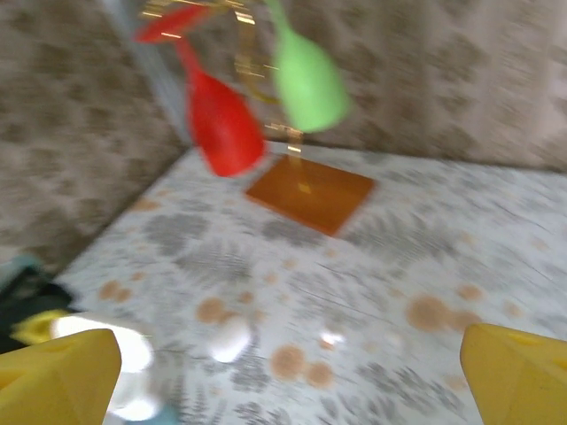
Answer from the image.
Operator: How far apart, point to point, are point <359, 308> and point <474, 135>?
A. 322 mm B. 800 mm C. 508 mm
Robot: A
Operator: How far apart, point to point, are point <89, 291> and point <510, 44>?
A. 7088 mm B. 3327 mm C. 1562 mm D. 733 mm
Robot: D
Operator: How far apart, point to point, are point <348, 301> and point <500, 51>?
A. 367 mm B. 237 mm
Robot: A
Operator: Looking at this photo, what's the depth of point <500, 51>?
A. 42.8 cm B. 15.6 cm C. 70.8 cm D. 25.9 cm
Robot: A
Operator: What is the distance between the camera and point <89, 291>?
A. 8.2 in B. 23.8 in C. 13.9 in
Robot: B
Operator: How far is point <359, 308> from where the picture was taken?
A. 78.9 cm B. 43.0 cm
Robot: B
